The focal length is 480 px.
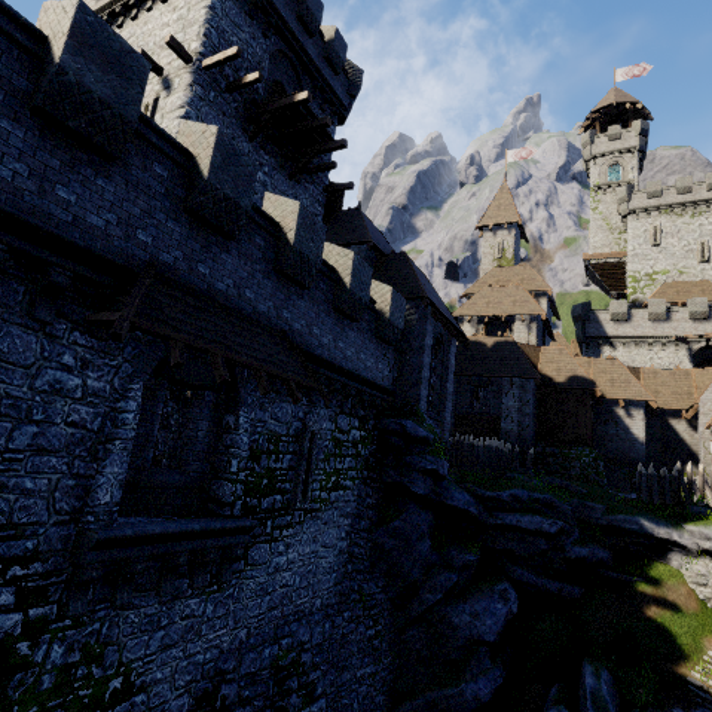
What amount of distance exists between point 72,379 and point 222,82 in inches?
607

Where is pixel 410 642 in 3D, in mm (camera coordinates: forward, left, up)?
(18326, -1930, -10609)

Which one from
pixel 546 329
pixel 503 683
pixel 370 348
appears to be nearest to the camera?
pixel 370 348

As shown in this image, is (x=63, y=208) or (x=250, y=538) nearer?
(x=63, y=208)

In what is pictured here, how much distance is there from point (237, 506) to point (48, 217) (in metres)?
7.17

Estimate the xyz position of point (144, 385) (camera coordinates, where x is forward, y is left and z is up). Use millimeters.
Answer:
(9157, 4236, -584)

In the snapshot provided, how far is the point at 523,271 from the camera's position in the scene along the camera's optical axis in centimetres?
4252

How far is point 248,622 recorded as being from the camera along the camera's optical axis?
11.6 meters

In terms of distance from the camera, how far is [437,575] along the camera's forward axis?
62.0 feet

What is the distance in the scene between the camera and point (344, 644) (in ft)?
49.9

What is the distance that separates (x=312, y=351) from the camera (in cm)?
1312

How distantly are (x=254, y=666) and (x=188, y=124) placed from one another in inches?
489

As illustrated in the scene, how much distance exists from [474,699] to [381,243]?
65.8 ft

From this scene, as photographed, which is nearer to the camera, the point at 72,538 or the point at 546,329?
the point at 72,538

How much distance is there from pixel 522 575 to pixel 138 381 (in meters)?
18.6

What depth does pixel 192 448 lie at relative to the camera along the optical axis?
1042 centimetres

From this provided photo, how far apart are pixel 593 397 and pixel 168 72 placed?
31.4 meters

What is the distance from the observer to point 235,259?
10304 mm

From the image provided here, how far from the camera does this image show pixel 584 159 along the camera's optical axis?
64.0 meters

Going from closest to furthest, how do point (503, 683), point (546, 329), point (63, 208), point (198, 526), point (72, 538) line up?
point (63, 208) → point (72, 538) → point (198, 526) → point (503, 683) → point (546, 329)

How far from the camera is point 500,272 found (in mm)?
43459

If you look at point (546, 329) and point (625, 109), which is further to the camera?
point (625, 109)

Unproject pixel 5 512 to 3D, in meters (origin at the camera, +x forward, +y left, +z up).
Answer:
(6.60, 5.15, -2.28)
